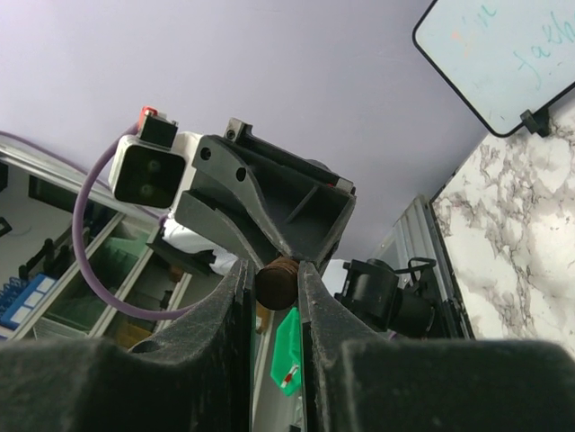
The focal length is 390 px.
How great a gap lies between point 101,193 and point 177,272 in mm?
1930

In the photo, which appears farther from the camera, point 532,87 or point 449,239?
point 449,239

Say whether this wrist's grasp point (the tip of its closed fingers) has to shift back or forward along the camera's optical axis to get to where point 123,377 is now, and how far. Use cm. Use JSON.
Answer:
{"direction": "back", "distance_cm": 11.1}

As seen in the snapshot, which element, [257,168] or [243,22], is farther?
[243,22]

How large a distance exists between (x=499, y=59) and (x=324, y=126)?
1.011ft

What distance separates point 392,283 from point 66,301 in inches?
85.24

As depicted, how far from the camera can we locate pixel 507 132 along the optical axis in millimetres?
537

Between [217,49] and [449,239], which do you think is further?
[217,49]

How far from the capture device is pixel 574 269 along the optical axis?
38.1 cm

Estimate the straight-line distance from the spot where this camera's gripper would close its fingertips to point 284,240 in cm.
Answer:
2.1

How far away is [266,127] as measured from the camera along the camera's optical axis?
2.444 ft

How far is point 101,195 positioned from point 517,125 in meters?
0.790

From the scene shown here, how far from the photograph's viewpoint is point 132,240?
2718 millimetres

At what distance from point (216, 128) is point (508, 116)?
1.628ft

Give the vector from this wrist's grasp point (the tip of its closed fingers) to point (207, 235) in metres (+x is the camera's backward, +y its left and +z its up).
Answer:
(-0.084, 0.044, 0.008)

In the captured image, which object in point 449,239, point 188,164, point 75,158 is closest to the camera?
point 188,164

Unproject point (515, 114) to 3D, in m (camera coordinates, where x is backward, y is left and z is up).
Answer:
(-0.517, -0.306, 0.136)

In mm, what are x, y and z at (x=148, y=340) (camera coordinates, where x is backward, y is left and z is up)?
(-71, 25, -23)

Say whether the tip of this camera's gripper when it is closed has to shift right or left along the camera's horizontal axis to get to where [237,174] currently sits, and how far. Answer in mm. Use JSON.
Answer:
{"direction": "left", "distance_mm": 25}

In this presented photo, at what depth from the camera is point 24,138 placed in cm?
83.4

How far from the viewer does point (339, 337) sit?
0.076 metres

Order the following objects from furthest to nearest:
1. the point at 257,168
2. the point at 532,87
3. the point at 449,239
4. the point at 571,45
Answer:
the point at 449,239 → the point at 532,87 → the point at 571,45 → the point at 257,168

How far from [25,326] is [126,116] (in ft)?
5.659

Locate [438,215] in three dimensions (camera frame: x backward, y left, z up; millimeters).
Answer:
(-680, -265, 1)

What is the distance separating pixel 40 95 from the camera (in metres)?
0.770

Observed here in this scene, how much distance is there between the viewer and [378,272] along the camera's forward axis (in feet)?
1.740

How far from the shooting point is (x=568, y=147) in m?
0.454
